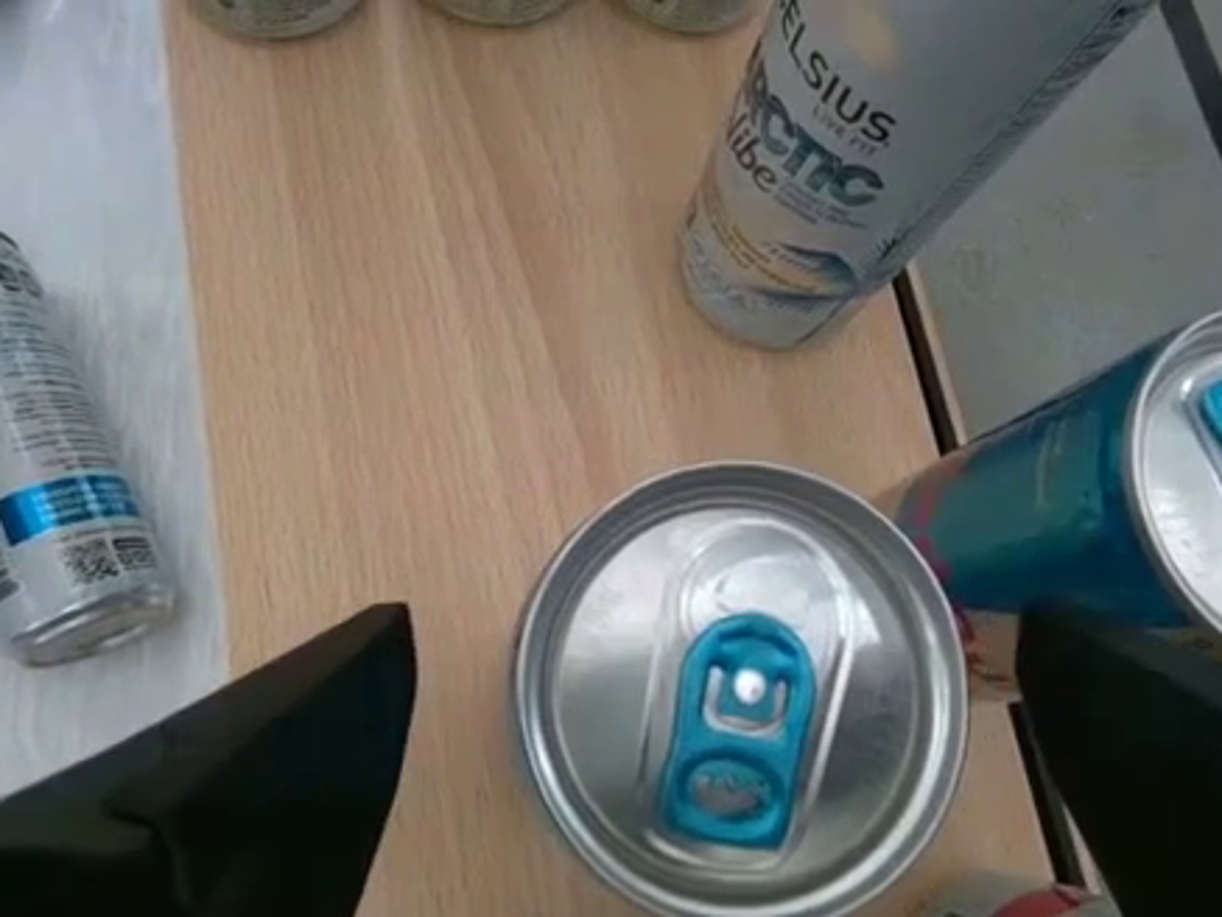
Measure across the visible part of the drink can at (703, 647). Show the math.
True size ≈ 5.5 cm
Edge pixels: (603, 513), (885, 888)
Size in the image = √((885 − 603)² + (888 − 513)²) = 469 px
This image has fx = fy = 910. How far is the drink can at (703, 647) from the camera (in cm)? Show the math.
Depth = focal length × true size ÷ size in the image = 910 × 5.5 ÷ 469 = 10.7 cm
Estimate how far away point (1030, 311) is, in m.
1.311
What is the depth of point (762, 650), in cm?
10.9
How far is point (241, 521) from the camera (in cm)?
22.4
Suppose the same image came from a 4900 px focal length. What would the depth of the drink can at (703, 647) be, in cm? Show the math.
Depth = focal length × true size ÷ size in the image = 4900 × 5.5 ÷ 469 = 57.5 cm
